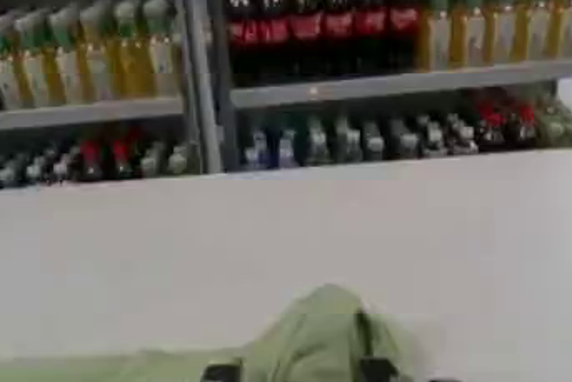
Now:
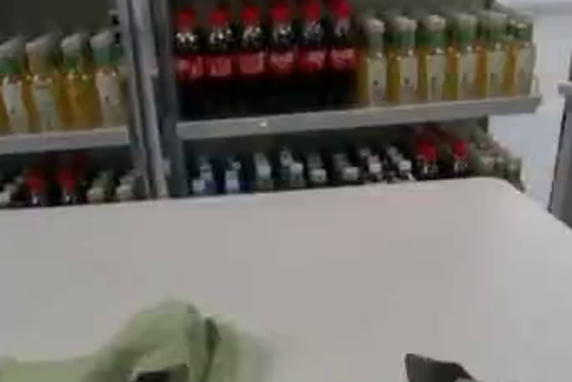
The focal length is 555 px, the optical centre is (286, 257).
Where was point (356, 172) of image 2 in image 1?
[414, 140]
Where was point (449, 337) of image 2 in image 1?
[537, 332]
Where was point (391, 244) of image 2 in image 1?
[465, 224]
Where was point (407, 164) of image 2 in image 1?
[469, 131]
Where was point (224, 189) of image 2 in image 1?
[278, 159]
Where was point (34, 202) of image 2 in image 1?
[89, 173]
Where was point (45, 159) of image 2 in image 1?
[100, 129]
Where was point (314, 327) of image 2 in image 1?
[386, 316]
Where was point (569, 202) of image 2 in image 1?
out of view
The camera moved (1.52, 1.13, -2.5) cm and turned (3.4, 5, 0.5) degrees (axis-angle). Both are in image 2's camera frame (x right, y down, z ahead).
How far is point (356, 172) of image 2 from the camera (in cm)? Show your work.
In image 1: (414, 140)
Lens distortion: small
Without the rotation = (414, 140) rotated by (-3.4, -5, -0.5) degrees = (362, 175)
Parallax in x = 362 - 356 = 6 px, too small to triangulate
Depth ≈ 139.1 cm
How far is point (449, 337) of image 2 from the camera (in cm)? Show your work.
In image 1: (537, 332)
Lens distortion: small
Without the rotation = (537, 332) rotated by (-3.4, -5, -0.5) degrees = (484, 361)
Parallax in x = 484 - 449 = 35 px
Pixels from centre = 484 - 286 = 198 px
Depth = (focal length * move right - pixels from centre * move ahead) / parallax = (555 * 1.52 - 198 * (-2.5)) / 35 = (843.6 - (-495)) / 35 = 1338.6 / 35 = 38.2 cm
